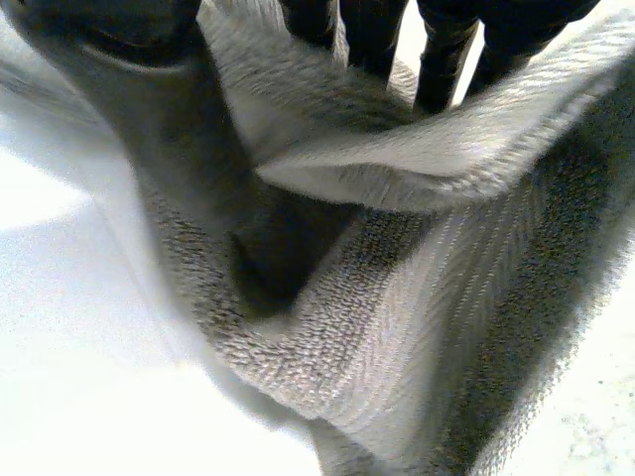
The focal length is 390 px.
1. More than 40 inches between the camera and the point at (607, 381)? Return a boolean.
false
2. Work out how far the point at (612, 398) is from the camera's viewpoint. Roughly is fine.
~21 inches
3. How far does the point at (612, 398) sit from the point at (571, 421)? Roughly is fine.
~3 inches
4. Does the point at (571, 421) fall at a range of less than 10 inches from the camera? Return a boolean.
false
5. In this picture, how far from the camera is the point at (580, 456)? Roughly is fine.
~22 inches
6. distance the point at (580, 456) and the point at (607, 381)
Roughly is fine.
~5 inches
